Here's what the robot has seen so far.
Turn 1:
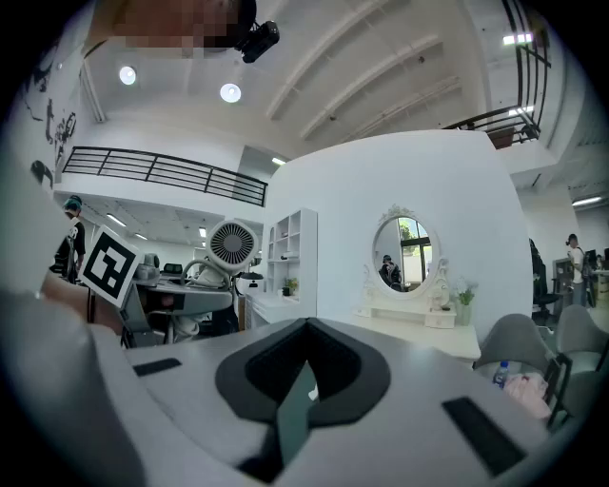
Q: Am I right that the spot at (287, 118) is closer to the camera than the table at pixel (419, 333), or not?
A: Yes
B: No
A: B
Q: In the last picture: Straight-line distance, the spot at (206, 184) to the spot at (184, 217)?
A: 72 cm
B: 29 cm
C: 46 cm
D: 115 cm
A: D
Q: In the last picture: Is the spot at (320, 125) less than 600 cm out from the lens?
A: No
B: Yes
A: B
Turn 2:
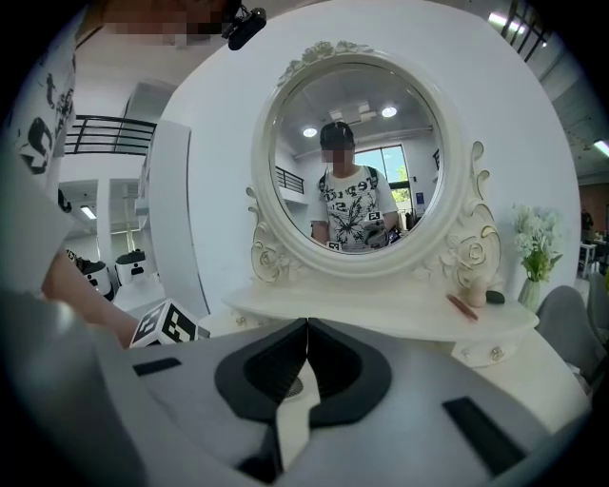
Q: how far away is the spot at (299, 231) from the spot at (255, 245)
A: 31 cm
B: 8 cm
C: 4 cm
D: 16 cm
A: D
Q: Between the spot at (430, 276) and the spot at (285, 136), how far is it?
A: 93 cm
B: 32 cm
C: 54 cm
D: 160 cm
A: C
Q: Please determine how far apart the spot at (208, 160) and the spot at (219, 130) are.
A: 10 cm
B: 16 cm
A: B
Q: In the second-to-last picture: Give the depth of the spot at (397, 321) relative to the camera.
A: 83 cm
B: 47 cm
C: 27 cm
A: A
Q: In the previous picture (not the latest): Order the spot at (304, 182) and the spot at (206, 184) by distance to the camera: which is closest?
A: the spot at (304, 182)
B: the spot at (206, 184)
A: A
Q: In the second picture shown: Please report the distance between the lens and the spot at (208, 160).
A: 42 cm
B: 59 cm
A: B
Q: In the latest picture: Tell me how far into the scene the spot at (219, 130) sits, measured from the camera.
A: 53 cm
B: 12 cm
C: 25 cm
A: A
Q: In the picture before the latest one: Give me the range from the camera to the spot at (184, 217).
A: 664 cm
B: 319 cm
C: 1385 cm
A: B
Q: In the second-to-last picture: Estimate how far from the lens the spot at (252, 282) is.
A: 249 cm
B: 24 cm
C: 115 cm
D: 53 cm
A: A
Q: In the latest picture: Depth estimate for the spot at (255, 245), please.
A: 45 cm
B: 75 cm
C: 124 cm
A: A
